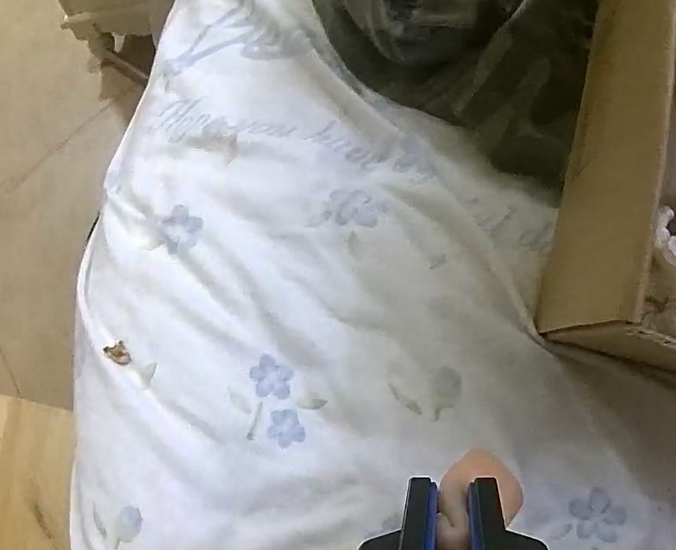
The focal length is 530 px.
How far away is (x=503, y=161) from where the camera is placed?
21.9 cm

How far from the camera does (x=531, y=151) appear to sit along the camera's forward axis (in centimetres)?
21.3

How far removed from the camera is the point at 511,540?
8.7 centimetres

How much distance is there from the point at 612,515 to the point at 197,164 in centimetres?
22.6

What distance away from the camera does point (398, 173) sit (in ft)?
0.72

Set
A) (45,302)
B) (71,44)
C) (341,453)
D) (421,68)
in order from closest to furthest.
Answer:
(341,453), (421,68), (45,302), (71,44)

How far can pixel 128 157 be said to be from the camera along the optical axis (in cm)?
25.6

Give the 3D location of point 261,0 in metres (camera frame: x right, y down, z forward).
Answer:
(-0.050, -0.156, 0.274)

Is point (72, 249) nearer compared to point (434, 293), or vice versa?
point (434, 293)

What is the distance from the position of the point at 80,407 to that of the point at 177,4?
0.856 feet

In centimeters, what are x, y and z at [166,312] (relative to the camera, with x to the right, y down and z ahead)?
(-6.9, 1.3, 20.5)

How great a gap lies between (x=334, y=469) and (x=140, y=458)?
0.242ft

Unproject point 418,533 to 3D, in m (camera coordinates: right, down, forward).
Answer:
(0.014, 0.048, 0.090)

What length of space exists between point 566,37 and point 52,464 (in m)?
0.60

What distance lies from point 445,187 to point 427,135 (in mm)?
30

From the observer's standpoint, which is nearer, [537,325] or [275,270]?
[537,325]

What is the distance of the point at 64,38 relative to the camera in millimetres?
1012

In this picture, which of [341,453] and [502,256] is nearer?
[341,453]

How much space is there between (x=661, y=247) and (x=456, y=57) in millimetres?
118

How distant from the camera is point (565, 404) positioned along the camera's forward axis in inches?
6.94

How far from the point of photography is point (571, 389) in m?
0.18

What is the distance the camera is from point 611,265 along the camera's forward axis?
0.396 feet

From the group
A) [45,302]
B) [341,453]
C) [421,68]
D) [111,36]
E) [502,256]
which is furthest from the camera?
[111,36]
